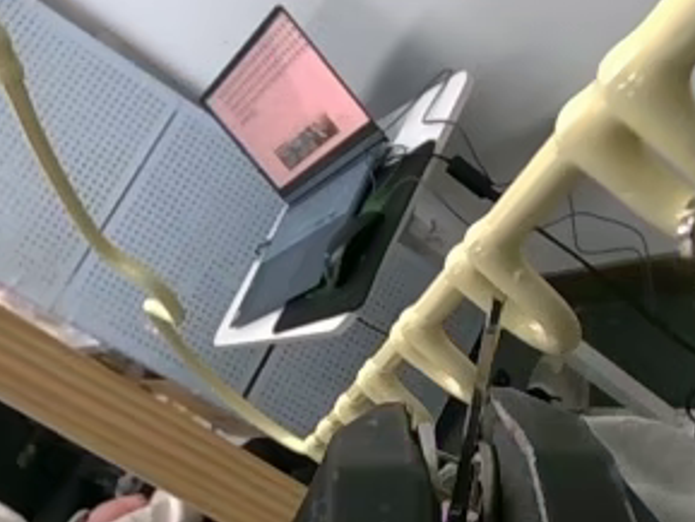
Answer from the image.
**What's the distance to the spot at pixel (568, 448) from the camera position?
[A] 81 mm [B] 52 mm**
[A] 81 mm

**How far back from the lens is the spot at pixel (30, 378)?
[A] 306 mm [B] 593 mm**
[B] 593 mm

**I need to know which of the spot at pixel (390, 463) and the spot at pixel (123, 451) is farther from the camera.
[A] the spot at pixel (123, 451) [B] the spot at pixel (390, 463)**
[A] the spot at pixel (123, 451)

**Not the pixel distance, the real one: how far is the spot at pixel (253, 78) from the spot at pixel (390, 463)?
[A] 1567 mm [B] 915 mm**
[A] 1567 mm

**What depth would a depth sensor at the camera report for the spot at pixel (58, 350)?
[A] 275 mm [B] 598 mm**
[B] 598 mm

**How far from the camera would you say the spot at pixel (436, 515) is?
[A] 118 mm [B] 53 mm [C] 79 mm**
[C] 79 mm

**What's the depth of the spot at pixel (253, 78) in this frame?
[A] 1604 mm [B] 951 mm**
[A] 1604 mm

